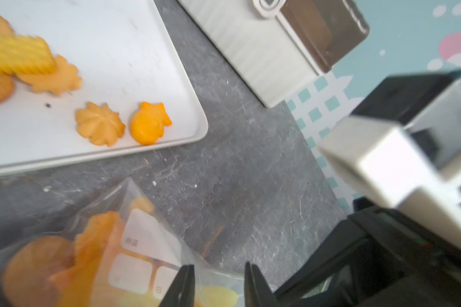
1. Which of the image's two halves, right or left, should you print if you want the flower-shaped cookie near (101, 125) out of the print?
Right.
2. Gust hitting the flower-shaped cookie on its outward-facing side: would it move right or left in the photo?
Right.
